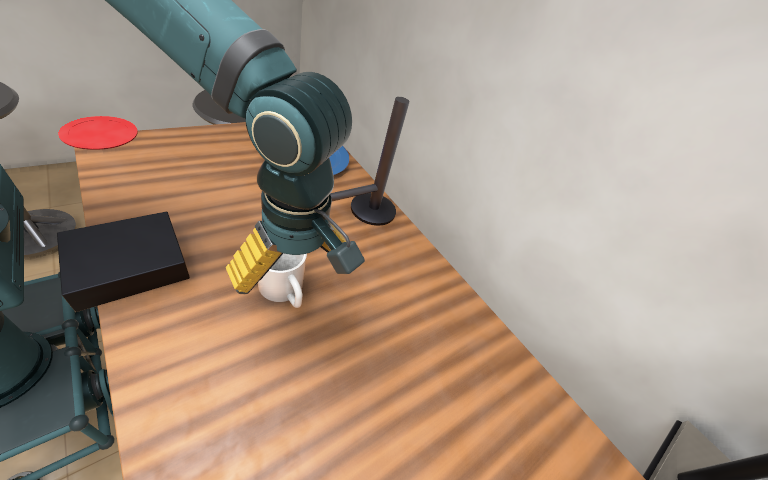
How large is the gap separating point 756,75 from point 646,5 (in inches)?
10.79

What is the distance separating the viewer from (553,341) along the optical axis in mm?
1202

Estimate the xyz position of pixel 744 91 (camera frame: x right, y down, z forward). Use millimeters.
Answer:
(741, -305, 673)

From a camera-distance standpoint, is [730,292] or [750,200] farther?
[730,292]

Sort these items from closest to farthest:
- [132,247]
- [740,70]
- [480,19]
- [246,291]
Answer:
[246,291] < [132,247] < [740,70] < [480,19]

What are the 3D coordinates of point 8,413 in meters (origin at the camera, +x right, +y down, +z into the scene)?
(-0.835, 0.386, 0.729)

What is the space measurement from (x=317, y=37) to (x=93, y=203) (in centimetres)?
177.0

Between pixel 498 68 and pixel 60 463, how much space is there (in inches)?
65.48

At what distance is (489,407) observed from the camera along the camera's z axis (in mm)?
518

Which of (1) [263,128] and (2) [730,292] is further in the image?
(2) [730,292]

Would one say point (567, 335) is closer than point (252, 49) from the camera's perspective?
No

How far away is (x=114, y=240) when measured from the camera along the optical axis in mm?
523

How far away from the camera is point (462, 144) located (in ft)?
4.257

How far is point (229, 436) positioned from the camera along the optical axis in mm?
417

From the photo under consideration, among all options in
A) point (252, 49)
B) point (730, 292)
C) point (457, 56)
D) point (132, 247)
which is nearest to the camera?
point (252, 49)

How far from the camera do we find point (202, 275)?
0.566m

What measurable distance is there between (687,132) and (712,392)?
0.672 meters

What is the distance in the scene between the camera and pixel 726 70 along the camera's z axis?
68.6cm

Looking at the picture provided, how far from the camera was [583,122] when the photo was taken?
0.929 metres

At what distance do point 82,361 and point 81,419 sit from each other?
7.50 inches

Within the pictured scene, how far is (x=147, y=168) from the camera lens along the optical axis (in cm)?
71.6

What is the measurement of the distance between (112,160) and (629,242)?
1303 millimetres

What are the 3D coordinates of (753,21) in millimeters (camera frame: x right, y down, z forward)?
(722, -427, 640)
